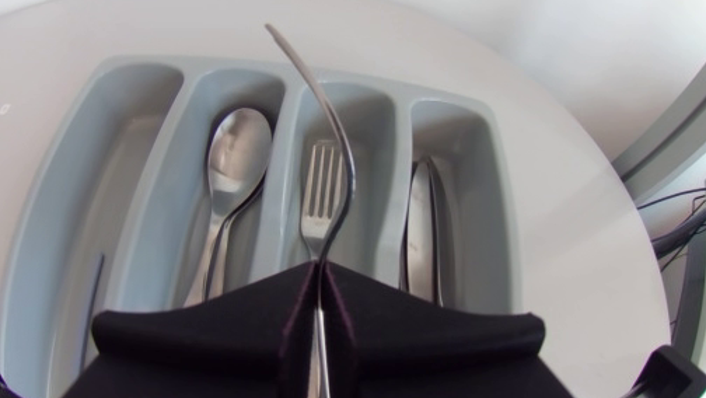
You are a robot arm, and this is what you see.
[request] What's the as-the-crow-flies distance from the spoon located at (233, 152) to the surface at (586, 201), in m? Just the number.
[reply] 0.326
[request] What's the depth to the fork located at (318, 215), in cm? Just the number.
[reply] 19.5
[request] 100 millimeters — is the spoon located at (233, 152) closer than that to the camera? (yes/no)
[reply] no
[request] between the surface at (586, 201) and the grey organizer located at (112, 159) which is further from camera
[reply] surface at (586, 201)
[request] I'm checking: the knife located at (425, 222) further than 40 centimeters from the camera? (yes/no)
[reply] no
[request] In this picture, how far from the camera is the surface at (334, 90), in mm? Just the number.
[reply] 183
